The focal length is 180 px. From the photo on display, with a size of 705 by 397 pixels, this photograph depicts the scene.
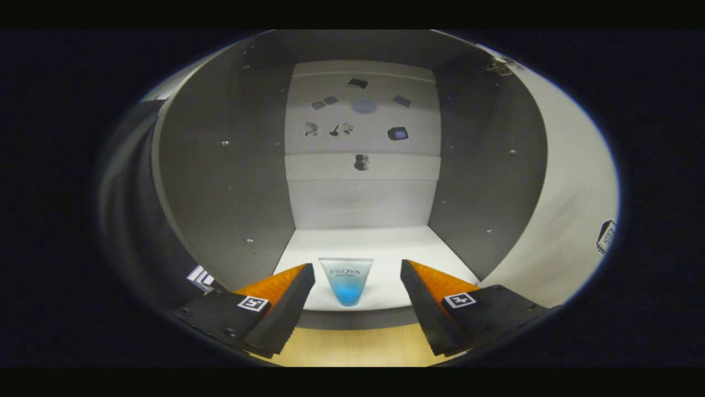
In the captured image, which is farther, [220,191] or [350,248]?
[350,248]

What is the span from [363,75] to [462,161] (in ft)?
1.040

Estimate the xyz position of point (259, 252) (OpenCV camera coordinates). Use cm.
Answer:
(-15.8, 8.7, 25.6)

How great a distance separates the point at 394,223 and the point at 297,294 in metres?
0.391

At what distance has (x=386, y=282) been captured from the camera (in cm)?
28.5

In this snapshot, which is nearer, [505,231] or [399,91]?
[505,231]

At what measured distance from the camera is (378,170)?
1.338ft

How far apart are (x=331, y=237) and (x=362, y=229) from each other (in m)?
0.088

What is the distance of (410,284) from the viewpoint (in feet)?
0.401

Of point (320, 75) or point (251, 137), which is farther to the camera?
point (320, 75)

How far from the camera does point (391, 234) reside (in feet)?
1.438

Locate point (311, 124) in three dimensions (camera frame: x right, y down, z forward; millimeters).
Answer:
(-102, -209, 361)

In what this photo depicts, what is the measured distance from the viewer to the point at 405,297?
0.815 feet

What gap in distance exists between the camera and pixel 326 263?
0.172 m

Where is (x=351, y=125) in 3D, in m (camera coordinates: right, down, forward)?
(-0.012, -0.204, 0.367)

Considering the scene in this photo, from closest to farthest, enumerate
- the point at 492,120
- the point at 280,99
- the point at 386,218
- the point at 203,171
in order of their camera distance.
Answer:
the point at 203,171 < the point at 492,120 < the point at 280,99 < the point at 386,218

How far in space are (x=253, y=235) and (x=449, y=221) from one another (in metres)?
0.384

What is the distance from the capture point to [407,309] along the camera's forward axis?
22.5cm

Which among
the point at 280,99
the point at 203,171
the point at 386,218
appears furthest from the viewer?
the point at 386,218

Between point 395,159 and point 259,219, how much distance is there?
320 mm

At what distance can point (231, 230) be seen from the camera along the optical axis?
0.189 metres

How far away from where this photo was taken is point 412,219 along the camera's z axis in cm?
46.5

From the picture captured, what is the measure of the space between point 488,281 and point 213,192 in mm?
403
